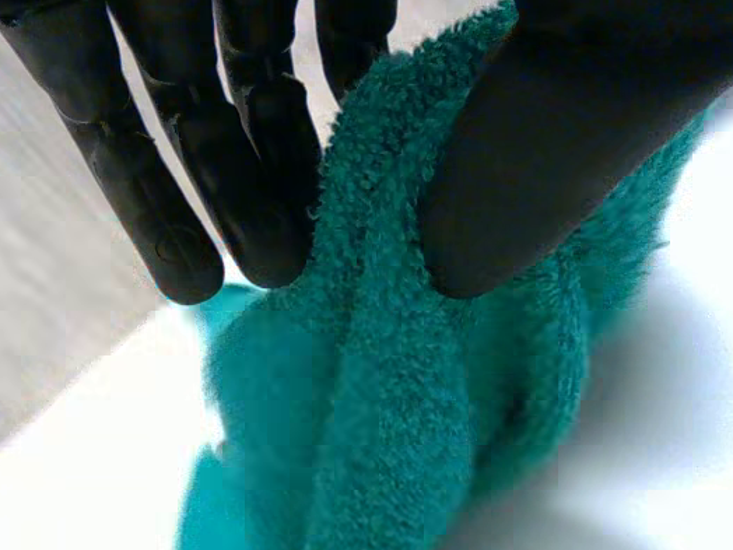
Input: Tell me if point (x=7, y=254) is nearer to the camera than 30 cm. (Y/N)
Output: N
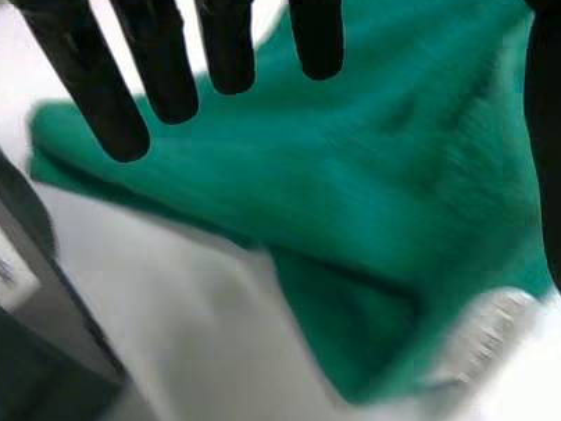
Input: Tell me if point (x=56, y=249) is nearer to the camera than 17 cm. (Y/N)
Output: N
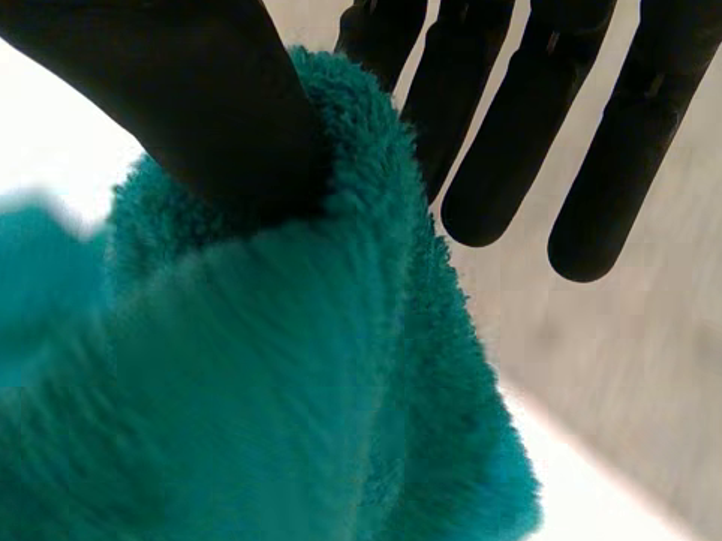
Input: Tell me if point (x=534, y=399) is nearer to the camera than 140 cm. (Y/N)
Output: Y
